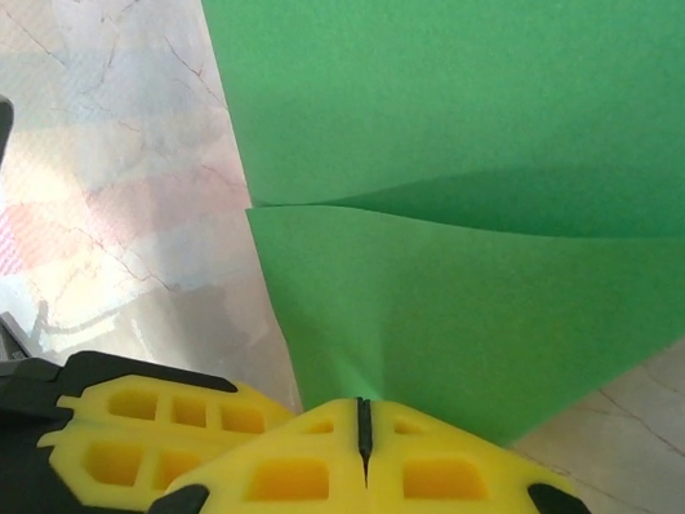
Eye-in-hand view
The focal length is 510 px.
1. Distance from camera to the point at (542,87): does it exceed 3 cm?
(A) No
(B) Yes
B
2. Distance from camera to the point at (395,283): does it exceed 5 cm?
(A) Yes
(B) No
A
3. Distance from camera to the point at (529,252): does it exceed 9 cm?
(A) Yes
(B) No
B
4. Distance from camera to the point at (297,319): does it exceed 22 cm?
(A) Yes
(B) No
B
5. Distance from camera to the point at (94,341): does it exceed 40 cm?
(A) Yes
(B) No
B
